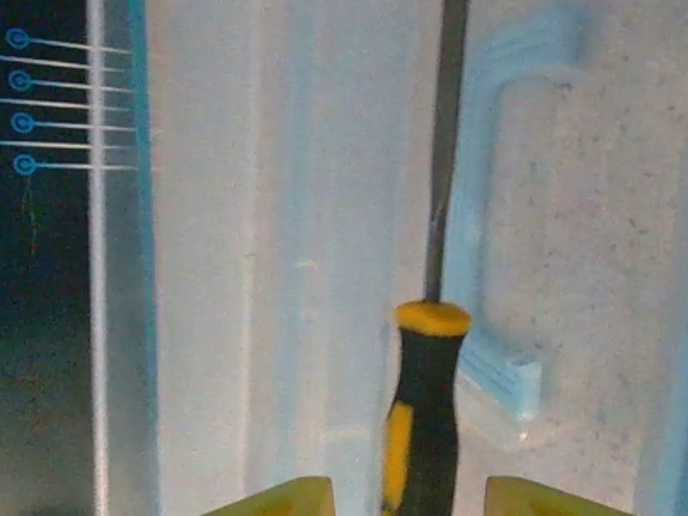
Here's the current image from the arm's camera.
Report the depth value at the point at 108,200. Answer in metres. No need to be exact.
0.65 m from the camera.
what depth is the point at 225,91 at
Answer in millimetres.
It's roughly 443 mm from the lens.
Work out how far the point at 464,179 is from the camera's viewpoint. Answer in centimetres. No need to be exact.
The point at 464,179 sits about 25 cm away.
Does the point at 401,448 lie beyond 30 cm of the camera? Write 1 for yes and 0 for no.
0
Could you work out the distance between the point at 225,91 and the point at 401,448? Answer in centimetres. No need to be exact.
Somewhere around 35 cm.
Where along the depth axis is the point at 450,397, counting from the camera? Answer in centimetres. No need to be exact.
Its depth is about 14 cm.
